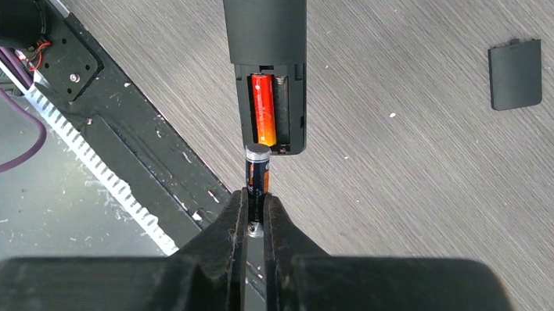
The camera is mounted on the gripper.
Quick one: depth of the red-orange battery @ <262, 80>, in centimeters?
roughly 17.3 centimeters

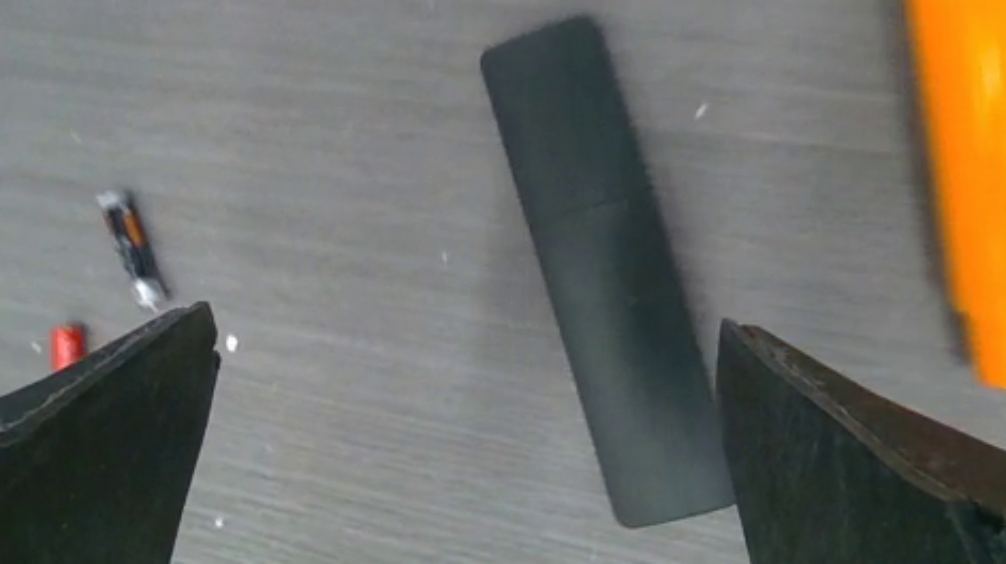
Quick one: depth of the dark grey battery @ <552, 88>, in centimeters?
roughly 28.0 centimeters

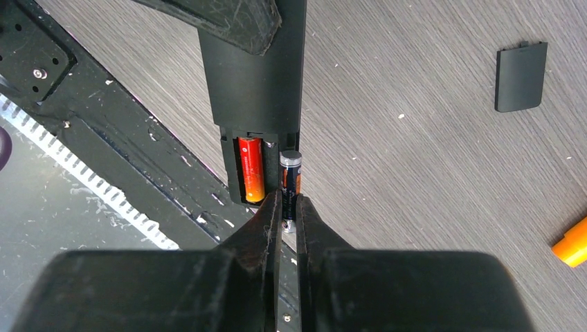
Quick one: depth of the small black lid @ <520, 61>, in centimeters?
roughly 26.1 centimeters

